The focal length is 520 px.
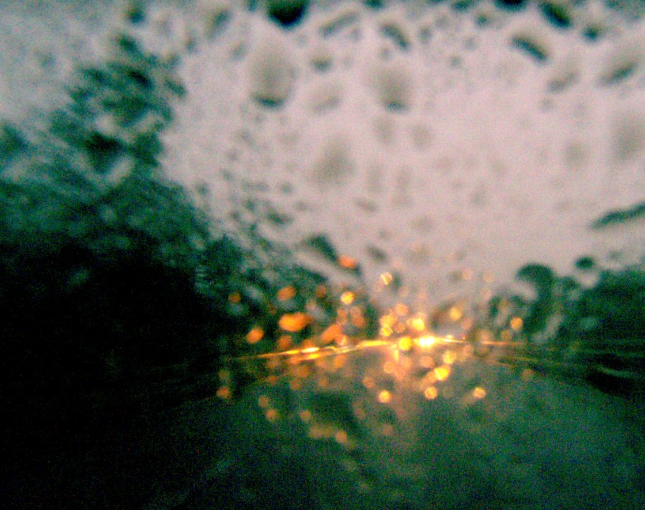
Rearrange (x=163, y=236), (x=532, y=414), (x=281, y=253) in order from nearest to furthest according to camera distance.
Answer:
(x=532, y=414) < (x=163, y=236) < (x=281, y=253)

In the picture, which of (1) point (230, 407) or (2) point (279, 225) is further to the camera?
(2) point (279, 225)

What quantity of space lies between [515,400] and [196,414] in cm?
829

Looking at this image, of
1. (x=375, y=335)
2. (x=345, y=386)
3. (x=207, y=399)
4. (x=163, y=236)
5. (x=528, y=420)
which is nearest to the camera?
(x=375, y=335)

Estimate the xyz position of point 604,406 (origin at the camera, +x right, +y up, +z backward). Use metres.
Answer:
(6.32, -3.33, -10.69)

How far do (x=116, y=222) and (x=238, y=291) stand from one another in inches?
690

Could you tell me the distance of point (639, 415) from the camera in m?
9.23

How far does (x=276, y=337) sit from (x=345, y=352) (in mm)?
9566

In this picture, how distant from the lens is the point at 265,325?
50632mm

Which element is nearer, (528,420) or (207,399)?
(528,420)

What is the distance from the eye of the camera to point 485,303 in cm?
357

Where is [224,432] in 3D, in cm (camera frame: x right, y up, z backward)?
(-188, -343, -1009)

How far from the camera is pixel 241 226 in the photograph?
51862 mm

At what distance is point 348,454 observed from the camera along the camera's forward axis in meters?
7.28

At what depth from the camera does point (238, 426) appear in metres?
10.8

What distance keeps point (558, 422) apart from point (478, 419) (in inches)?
60.4

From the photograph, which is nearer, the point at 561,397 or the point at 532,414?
the point at 532,414

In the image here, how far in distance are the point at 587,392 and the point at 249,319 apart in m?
38.6

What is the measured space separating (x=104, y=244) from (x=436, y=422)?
70.5ft

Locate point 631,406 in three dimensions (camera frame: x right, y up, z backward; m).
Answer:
(6.84, -3.27, -10.46)

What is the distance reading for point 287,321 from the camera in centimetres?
5628

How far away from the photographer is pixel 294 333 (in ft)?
207

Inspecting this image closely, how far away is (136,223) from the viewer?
91.0 ft
